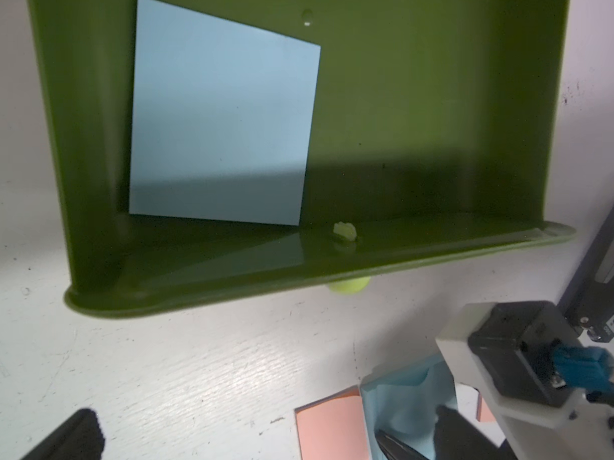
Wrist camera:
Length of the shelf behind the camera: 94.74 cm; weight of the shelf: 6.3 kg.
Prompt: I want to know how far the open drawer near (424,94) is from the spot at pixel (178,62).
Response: Around 11.7 cm.

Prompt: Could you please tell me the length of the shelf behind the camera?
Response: 94.74 cm

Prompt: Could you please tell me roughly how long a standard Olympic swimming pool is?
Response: A standard Olympic swimming pool is 50 metres long.

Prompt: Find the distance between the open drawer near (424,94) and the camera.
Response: That's 17.4 cm.

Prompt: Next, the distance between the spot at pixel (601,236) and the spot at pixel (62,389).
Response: ~47.1 cm

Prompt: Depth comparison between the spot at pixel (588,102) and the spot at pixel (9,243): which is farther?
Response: That would be the spot at pixel (588,102).

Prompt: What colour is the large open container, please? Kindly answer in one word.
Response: Green

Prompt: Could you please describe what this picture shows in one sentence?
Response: A green, open drawer-like container with a light blue square sheet inside sits above a scuffed white surface, with pink and blue pieces and parts of a gripper near the bottom.

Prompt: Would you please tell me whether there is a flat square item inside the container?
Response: Yes, there is.

